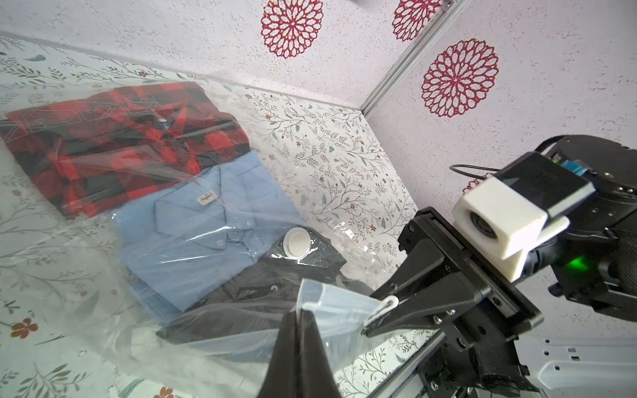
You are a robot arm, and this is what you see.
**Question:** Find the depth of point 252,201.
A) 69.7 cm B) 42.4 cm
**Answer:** B

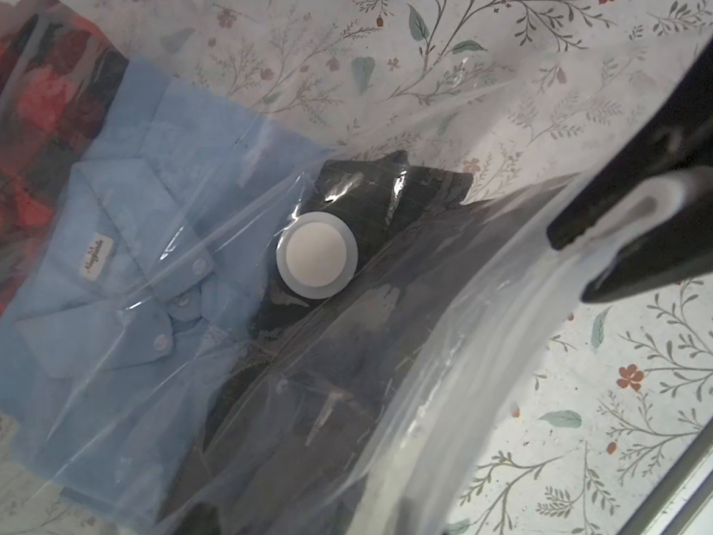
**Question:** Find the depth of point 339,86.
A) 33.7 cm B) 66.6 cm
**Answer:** A

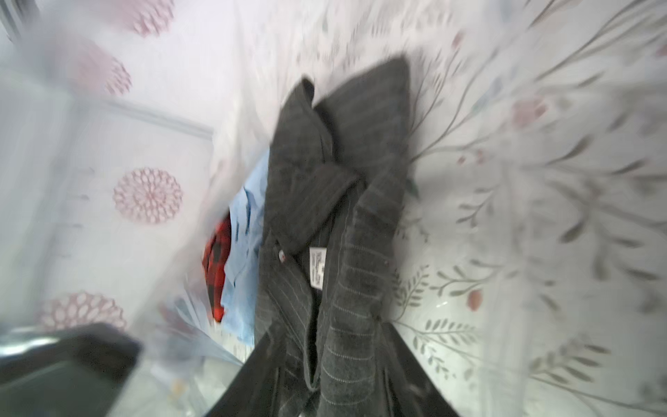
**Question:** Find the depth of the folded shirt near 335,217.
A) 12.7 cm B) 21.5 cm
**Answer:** B

